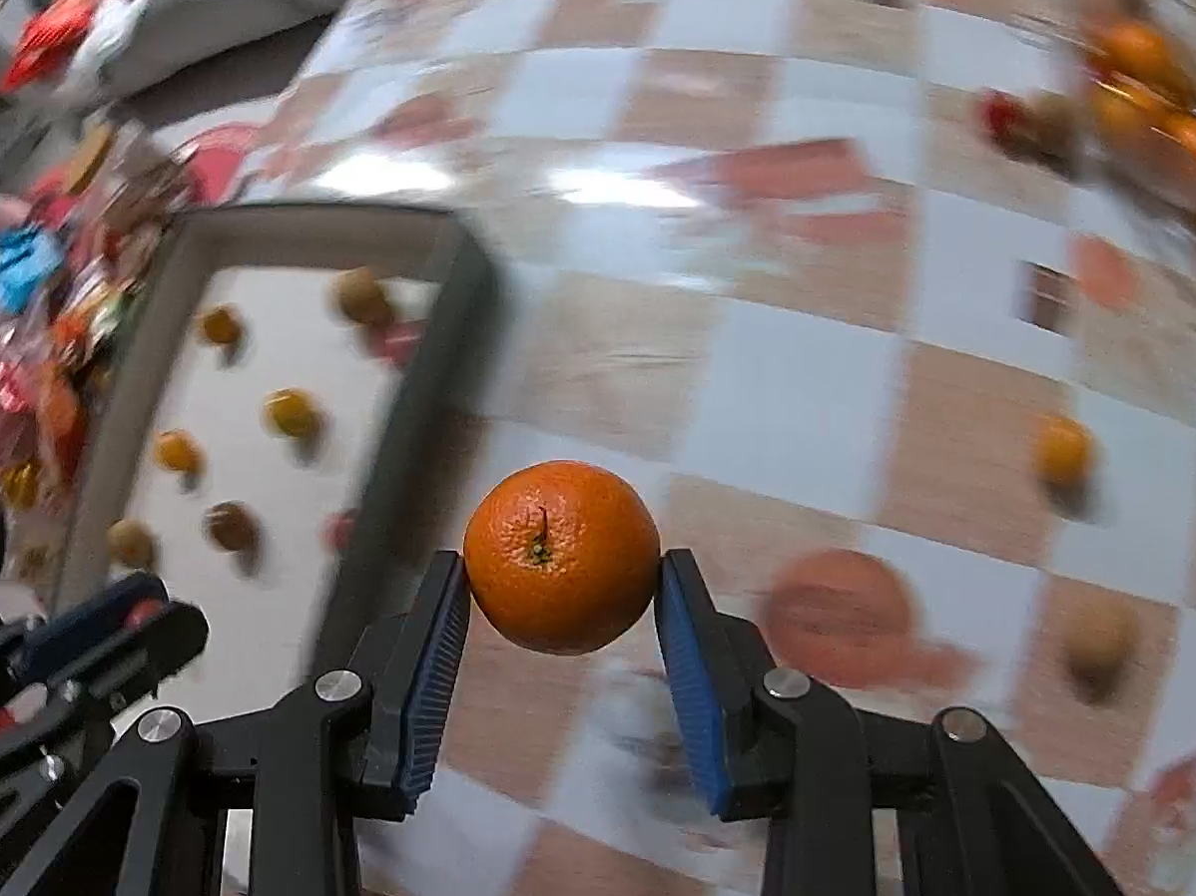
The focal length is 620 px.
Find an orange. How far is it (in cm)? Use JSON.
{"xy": [560, 556], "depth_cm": 10.5}
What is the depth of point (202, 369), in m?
0.294
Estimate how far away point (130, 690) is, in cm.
12.2
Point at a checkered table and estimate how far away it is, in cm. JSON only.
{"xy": [774, 372], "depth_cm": 19.4}
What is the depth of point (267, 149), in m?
0.344
